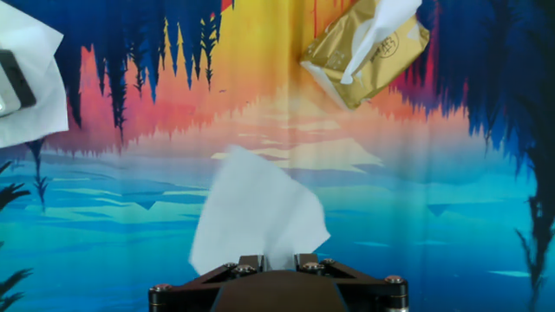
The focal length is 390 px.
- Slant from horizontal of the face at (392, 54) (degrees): 19
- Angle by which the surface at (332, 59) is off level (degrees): 37
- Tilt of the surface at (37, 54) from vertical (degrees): 89
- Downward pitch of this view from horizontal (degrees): 78
